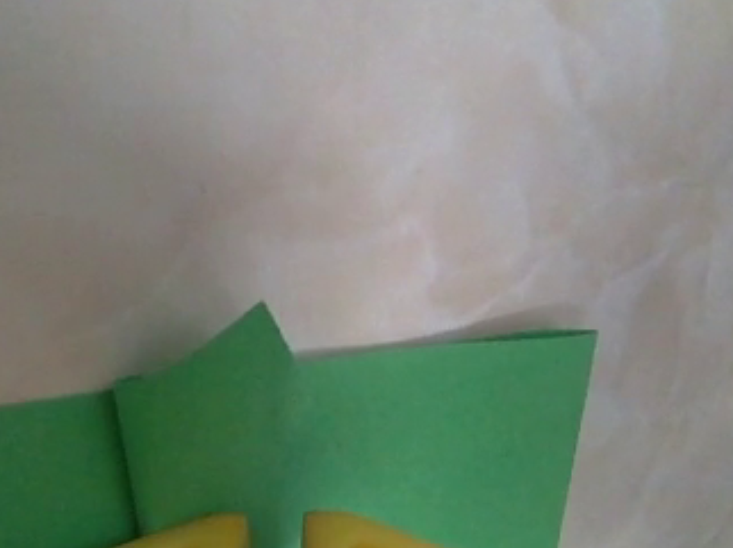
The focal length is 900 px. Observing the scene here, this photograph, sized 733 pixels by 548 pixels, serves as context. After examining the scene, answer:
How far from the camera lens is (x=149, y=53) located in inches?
2.95

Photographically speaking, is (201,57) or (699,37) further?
(699,37)

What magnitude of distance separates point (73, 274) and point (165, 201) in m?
0.011

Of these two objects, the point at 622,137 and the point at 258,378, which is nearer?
the point at 258,378

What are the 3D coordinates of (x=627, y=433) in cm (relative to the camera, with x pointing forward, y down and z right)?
(15.8, 2.7, 4.3)

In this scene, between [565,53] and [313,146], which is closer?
[313,146]

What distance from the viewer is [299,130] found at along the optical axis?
0.294 feet

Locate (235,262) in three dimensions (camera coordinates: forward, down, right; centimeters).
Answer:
(8.7, -0.1, -1.3)

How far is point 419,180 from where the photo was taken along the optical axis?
0.105m

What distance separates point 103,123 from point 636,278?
100 mm

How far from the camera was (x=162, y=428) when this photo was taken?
0.083 m

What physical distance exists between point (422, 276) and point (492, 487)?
3.8 centimetres

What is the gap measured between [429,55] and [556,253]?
0.133ft

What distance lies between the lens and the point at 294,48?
0.285ft

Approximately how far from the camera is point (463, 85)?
10.7cm

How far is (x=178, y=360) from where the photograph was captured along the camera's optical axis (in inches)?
3.32

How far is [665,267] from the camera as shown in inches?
6.11

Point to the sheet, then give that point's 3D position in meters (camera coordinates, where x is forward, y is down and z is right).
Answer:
(215, 437), at (0.087, 0.016, -0.015)
